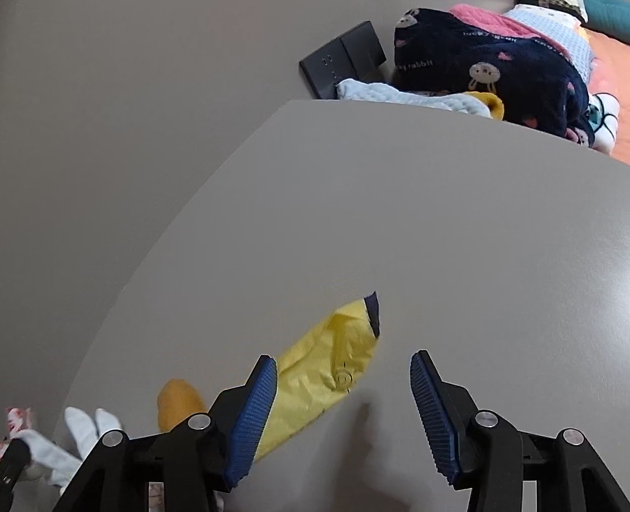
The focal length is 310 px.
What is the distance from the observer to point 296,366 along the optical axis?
0.488 feet

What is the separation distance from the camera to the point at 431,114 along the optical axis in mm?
252

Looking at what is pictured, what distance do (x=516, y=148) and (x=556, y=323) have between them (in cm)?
14.2

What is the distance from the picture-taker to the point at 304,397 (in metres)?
0.15

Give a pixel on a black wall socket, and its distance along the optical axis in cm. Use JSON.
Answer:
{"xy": [343, 59], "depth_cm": 40.7}

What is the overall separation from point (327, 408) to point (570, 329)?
138 mm

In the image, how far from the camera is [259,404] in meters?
0.10

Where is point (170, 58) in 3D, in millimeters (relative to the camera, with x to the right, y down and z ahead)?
(-159, -215, 258)

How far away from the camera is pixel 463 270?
0.535 feet

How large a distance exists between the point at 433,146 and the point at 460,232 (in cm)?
9.0

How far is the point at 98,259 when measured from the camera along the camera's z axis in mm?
282

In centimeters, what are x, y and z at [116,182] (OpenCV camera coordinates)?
(-21.1, -8.1, 27.4)

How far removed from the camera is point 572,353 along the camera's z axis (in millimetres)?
110

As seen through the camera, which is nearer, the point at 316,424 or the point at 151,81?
the point at 316,424

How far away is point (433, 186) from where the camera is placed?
0.673 ft

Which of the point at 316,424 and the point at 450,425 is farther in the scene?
the point at 316,424

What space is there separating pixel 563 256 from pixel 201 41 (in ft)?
1.28

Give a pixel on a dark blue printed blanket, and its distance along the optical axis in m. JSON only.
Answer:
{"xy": [474, 65], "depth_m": 0.325}

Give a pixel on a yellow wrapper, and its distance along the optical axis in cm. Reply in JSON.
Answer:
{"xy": [323, 372], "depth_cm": 14.8}
